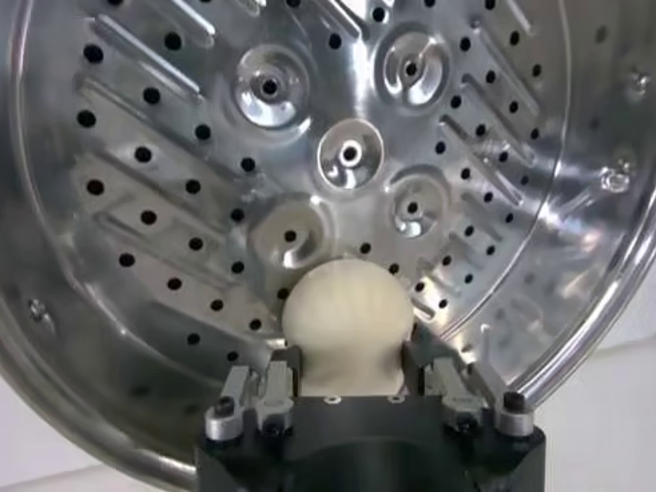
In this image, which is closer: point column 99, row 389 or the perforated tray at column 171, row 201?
point column 99, row 389

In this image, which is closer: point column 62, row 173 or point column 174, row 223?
point column 62, row 173

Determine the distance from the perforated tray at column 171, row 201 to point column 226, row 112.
4.6 cm

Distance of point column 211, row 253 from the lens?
21.6 cm

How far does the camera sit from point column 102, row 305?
19.2 cm

